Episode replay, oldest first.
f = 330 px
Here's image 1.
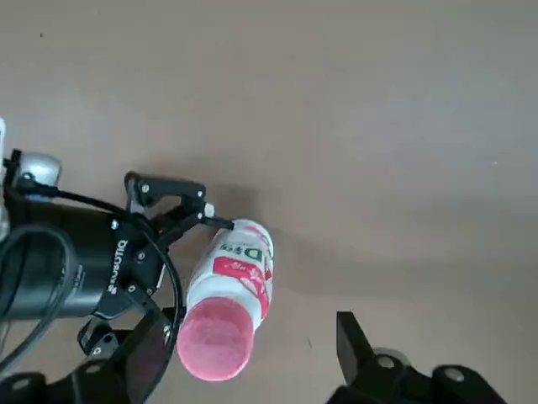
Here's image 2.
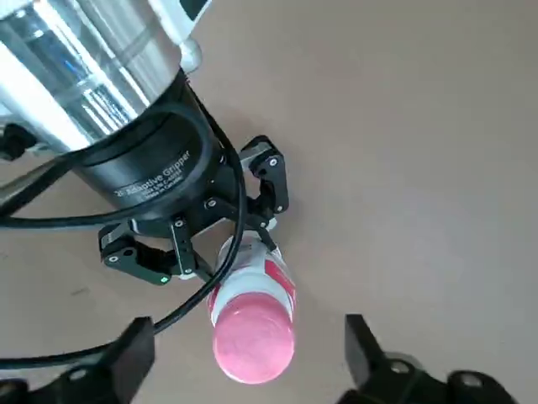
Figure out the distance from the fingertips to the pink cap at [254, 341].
0.4 in
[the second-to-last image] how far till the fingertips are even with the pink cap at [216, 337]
0.6 in
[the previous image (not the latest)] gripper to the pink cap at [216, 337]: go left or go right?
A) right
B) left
B
